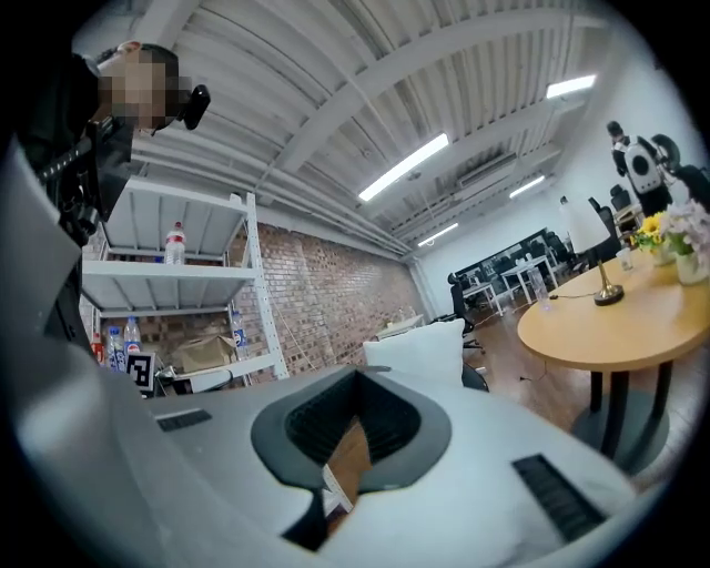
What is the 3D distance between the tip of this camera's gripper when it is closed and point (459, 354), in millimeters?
560

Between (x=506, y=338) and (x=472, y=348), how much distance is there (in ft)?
1.80

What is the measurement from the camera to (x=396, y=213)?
3.65m

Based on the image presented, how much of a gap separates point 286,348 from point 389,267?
3.53 meters

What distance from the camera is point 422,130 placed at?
5.678 ft

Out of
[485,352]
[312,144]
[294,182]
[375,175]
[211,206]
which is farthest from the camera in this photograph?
[375,175]

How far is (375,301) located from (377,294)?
9.45 inches

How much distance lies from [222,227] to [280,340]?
100.1 cm

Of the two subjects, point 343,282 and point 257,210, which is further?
point 343,282

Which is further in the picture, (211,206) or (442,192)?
(442,192)

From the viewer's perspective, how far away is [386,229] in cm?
421.6

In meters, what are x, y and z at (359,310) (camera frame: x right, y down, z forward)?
(0.052, 0.459, 2.508)

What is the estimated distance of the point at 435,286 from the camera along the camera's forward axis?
5.14 metres

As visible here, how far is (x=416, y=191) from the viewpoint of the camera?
3.06m

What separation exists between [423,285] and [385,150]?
4.28 m

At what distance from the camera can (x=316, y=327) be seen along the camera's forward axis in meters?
1.74

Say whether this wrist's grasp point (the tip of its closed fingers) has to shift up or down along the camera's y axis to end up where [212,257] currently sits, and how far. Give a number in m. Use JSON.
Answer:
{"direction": "up", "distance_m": 0.228}

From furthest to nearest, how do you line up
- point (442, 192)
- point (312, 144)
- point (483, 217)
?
point (483, 217), point (442, 192), point (312, 144)

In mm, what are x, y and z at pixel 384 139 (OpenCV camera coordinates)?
(360, -1820, 1782)

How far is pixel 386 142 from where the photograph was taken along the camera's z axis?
1835 mm

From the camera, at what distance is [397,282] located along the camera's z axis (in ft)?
14.48

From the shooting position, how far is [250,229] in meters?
0.84

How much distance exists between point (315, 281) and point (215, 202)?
140.4cm

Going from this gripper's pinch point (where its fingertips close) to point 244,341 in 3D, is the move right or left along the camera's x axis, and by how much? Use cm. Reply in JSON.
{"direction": "left", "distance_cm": 50.4}

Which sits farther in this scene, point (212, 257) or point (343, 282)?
point (343, 282)

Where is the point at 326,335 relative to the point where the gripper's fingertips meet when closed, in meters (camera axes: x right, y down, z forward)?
(-0.324, 0.567, 1.685)

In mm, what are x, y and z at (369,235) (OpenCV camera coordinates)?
(271, -888, 3305)
